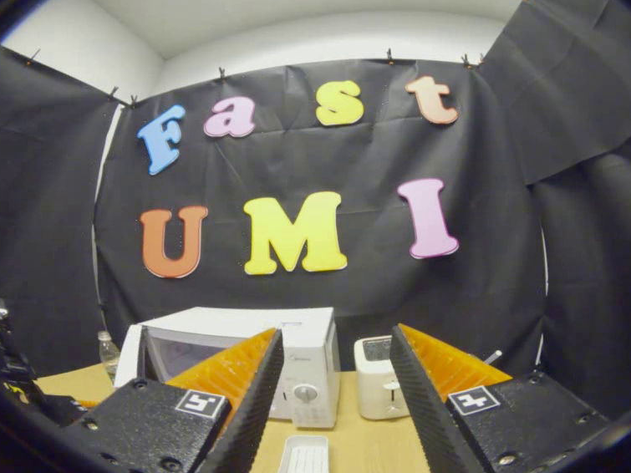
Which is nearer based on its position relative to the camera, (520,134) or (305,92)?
(520,134)

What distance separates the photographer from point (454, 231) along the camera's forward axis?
33.58 inches

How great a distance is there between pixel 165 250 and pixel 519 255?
52.58 inches

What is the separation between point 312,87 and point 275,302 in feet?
3.373

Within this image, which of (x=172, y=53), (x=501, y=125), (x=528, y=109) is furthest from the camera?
(x=172, y=53)

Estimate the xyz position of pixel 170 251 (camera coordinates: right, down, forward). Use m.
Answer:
(-0.558, 0.073, 0.929)

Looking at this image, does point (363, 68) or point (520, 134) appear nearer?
point (520, 134)

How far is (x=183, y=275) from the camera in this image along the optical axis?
92.3 centimetres

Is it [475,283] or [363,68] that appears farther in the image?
[363,68]

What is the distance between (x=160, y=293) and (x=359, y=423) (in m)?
0.850

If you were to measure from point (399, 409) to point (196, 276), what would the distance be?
0.833 metres

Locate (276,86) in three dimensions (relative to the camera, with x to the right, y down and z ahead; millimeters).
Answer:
(-186, -772, 1038)

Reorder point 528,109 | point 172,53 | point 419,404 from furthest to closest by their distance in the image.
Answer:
point 172,53, point 528,109, point 419,404

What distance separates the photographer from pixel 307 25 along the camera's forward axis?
1358mm

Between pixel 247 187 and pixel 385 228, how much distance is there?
21.12 inches

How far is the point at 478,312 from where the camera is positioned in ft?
2.603

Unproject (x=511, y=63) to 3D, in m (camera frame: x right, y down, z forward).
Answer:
(0.799, -0.795, 0.637)

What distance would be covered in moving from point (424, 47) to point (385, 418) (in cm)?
196.3

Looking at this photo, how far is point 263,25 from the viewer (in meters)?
1.464

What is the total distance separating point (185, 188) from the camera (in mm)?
975

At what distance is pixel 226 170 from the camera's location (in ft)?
3.284

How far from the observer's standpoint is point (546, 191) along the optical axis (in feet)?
2.242

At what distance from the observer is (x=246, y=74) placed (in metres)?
1.056
